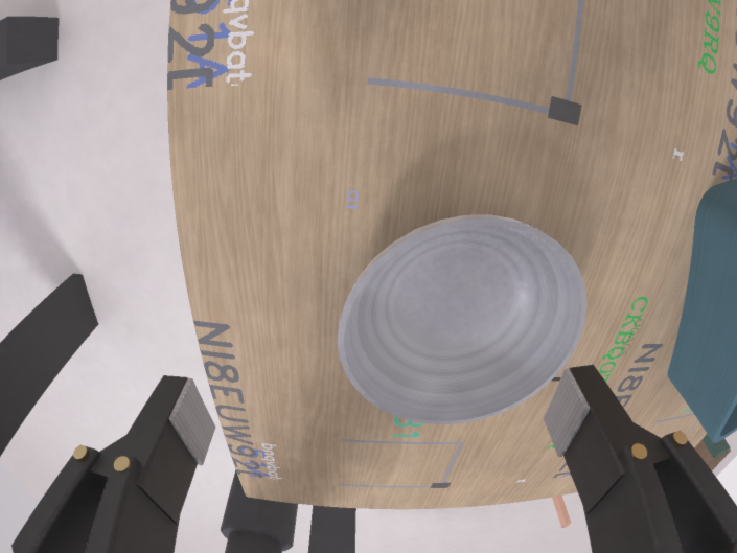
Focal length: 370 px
Input: Estimate the real-world distance between the surface at (232, 512) and the bowl at (462, 320).
1. 53.3 centimetres
2. 79.8 centimetres
3. 35.5 centimetres
Output: 3.
Input: Could you check if the bowl at (462, 320) is closer to the camera than 36 centimetres?
1. No
2. Yes
Output: 2.
Input: The surface at (336, 344) and the surface at (127, 187): how much farther off is the second one?
1. 39.7 centimetres
2. 81.9 centimetres
Output: 2.
Input: Which of the surface at (232, 512) and the surface at (353, 359) is the camera farther from?
1. the surface at (353, 359)
2. the surface at (232, 512)
Output: 2.
Input: Now find how far the surface at (353, 359) is from the surface at (127, 187).
1. 204.4 centimetres
2. 122.3 centimetres
Output: 2.
Input: Can you tell how far the surface at (571, 233) is from the camera?
1. 36.9 centimetres
2. 17.8 centimetres
Output: 2.
Input: camera to the surface at (292, 347) distance pls
1. 21.5 centimetres
2. 13.7 centimetres
3. 33.7 centimetres
Output: 1.
Input: Please tell me the depth of the surface at (294, 320) as seen from the camera.
1. 88.2 centimetres
2. 9.9 centimetres
3. 42.5 centimetres
4. 20.5 centimetres
Output: 4.
